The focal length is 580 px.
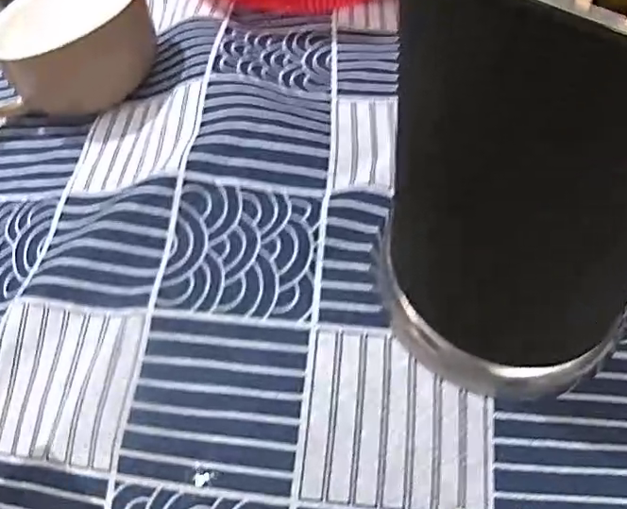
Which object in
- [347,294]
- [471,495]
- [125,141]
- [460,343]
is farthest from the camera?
[125,141]

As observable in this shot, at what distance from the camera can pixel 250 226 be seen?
0.278 meters

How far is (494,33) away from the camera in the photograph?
119mm

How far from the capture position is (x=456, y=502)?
0.653 feet

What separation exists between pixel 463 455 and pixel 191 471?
10.7 cm

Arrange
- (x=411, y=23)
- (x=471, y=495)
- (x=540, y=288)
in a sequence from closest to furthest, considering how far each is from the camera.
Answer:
(x=411, y=23)
(x=540, y=288)
(x=471, y=495)

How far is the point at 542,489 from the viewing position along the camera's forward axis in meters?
0.200

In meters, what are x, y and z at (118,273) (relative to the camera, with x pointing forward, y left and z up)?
(0.267, 0.092, -0.007)

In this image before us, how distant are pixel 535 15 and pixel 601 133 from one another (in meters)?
0.032

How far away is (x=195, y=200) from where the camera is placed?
0.287 meters

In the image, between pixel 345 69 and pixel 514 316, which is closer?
pixel 514 316

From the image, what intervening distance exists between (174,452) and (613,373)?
0.190 meters

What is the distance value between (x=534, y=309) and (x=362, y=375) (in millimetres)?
78

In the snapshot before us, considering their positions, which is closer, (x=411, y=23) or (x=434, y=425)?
(x=411, y=23)

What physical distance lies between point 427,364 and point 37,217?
21.5cm

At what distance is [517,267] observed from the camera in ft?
0.569

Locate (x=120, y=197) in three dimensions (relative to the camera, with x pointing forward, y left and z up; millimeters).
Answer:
(290, 98, 32)

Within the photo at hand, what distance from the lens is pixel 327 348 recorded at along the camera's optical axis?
23.9 centimetres

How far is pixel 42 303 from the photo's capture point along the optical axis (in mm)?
258

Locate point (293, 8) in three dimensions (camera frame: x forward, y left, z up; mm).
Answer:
(376, 9, 171)

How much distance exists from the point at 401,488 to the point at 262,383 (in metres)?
0.070

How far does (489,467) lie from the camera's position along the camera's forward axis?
0.677 ft

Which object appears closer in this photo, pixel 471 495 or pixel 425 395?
pixel 471 495
